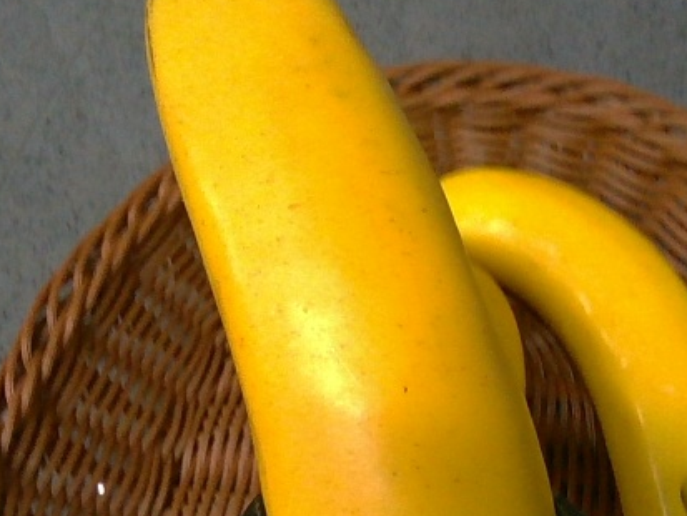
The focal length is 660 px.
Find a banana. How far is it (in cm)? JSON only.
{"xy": [403, 471], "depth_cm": 7.4}
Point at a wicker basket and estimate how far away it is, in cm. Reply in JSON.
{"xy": [100, 475], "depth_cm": 20.9}
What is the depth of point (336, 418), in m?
0.076
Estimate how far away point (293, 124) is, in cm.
8.4
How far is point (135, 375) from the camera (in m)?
0.221
